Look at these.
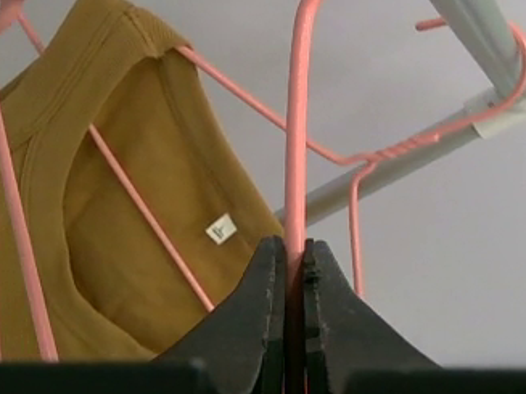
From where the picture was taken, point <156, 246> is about 0.362 metres away.
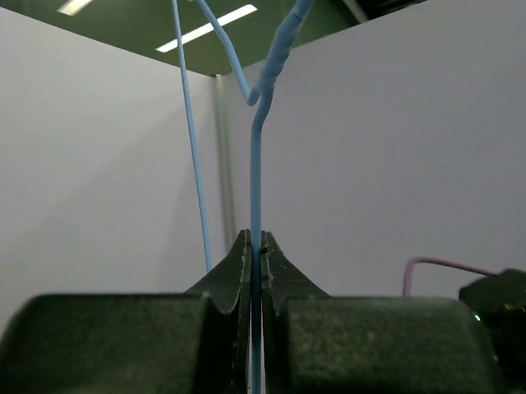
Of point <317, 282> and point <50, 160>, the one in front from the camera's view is point <50, 160>.
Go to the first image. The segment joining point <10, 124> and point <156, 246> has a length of 0.102 metres.
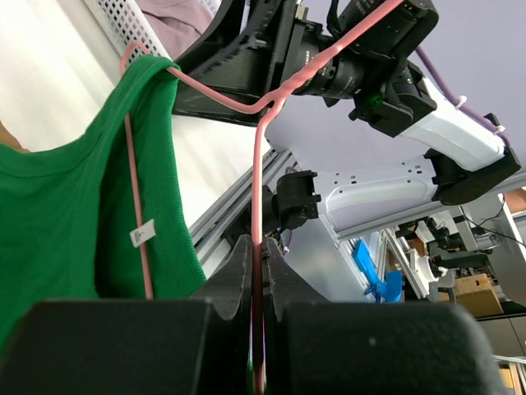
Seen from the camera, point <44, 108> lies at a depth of 0.384 metres.
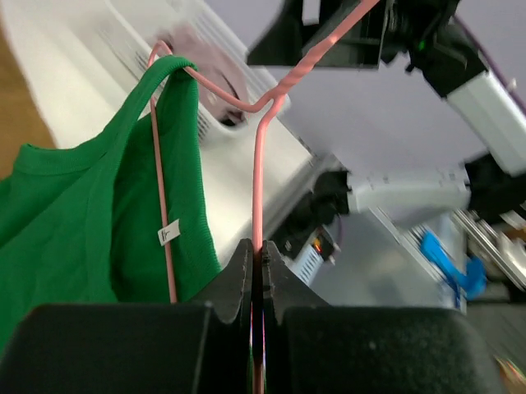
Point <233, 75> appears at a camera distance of 0.649 metres.
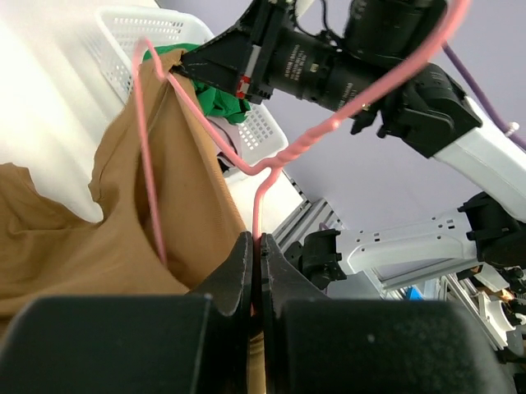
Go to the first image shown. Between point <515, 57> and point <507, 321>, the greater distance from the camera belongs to point <507, 321>.
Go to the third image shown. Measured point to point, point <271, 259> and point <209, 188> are 0.478 metres apart.
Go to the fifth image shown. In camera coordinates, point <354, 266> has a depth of 0.513 metres.
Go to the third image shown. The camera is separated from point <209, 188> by 0.575 metres.
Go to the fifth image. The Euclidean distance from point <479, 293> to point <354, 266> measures 1.125 metres.
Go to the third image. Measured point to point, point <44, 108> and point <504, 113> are 0.820 metres apart.
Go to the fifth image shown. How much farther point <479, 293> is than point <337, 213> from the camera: 0.436 metres.
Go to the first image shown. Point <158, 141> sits 0.344 metres from the camera.
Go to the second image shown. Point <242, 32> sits 2.691 metres from the camera.
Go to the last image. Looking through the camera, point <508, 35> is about 0.545 metres away.
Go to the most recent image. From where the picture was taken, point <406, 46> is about 0.263 metres away.
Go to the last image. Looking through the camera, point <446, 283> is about 1.222 metres away.
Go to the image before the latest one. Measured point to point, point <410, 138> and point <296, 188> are 0.322 metres apart.
